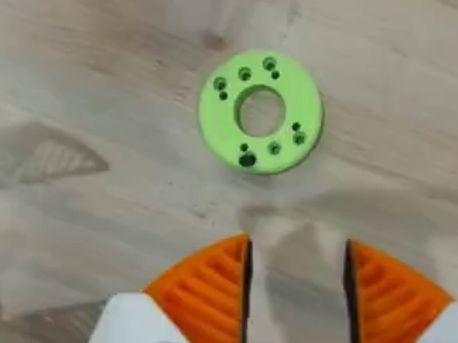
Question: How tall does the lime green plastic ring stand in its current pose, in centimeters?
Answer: around 2.4 cm

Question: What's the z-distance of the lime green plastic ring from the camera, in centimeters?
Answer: around 37.7 cm

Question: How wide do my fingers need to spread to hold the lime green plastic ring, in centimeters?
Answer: around 9.0 cm

